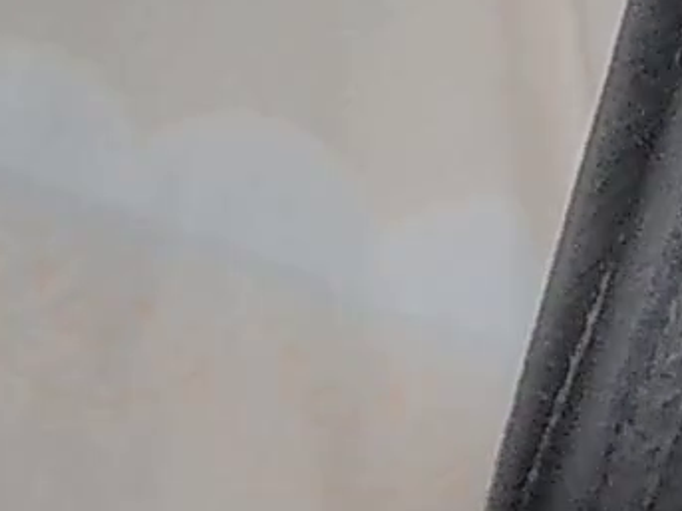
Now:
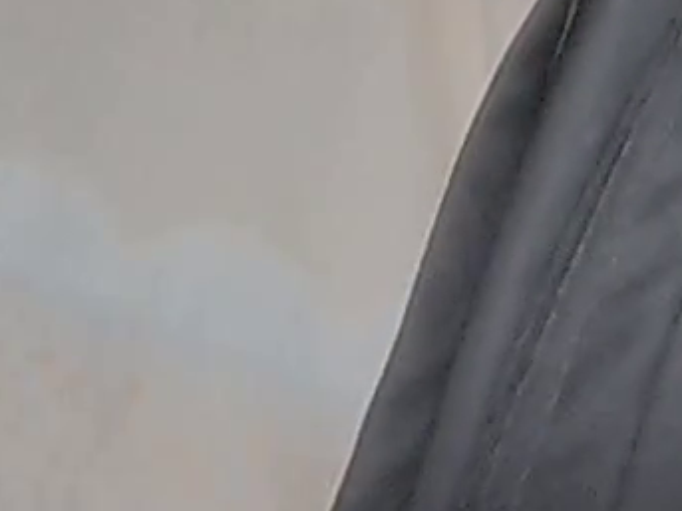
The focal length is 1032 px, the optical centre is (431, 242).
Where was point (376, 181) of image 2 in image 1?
[431, 63]
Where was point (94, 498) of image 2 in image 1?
[94, 433]
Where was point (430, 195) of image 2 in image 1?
[495, 79]
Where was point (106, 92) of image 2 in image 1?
out of view
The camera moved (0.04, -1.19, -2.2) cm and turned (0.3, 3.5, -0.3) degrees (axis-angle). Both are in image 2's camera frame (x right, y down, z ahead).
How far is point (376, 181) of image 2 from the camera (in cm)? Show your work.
Match in image 1: (431, 63)
Lens distortion: small
With the camera's turn undone = (431, 63) rotated by (-0.3, -3.5, 0.3) degrees = (369, 68)
Shift in y = 68 - 181 = -113 px
Pixels from centre = 68 - 242 = -174 px
Depth = (focal length * move down - pixels from centre * move ahead) / shift = (1032 * (-1.19) - (-174) * (-2.2)) / (-113) = (-1228.08 - 382.8) / (-113) = -1610.88 / (-113) = 14.3 cm
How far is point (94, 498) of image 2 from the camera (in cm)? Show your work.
Match in image 1: (94, 433)
Lens distortion: too large to triangulate
Estimated depth ≈ 12.7 cm
